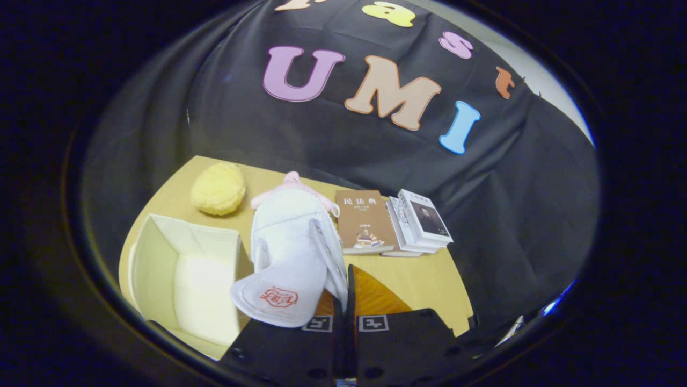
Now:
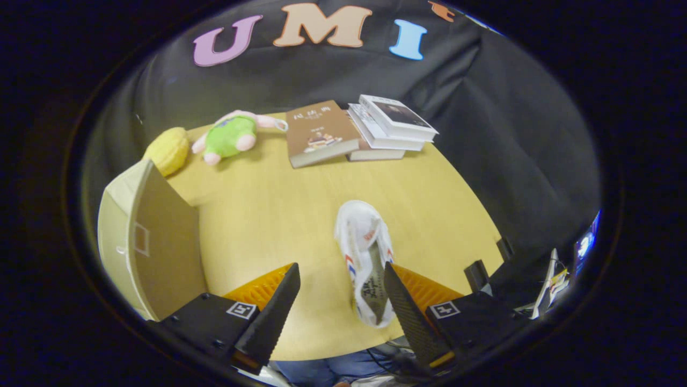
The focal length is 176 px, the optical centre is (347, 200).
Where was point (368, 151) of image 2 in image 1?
[397, 252]
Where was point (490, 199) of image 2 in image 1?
[477, 285]
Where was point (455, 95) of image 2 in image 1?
[477, 190]
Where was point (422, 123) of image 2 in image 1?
[443, 231]
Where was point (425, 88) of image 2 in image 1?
[454, 183]
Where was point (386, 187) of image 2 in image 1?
[402, 281]
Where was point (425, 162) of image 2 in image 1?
[434, 259]
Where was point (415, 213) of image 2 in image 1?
[416, 302]
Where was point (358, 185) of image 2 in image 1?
[383, 278]
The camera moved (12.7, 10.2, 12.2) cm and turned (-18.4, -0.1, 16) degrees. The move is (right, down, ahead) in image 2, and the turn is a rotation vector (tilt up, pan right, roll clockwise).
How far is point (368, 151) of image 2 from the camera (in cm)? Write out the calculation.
Same point in image 1: (397, 252)
Lens distortion: too large to triangulate
Depth by eye ≈ 42.0 cm
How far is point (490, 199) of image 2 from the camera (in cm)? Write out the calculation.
Same point in image 1: (477, 285)
Lens distortion: too large to triangulate
Depth by eye ≈ 69.0 cm
